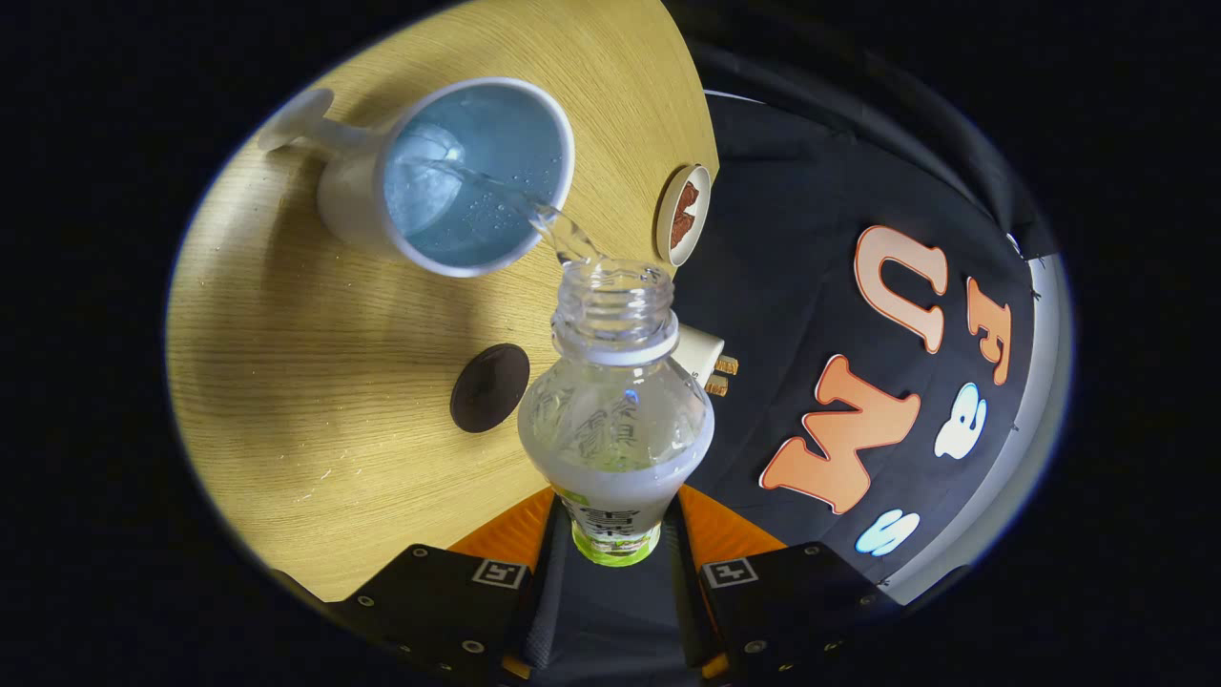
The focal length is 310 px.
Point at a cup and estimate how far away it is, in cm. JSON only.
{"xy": [458, 176], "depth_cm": 13.2}
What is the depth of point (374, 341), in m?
0.158
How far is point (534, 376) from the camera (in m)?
0.347
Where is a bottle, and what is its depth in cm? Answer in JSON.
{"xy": [615, 420], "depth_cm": 7.9}
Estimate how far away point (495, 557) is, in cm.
7.4
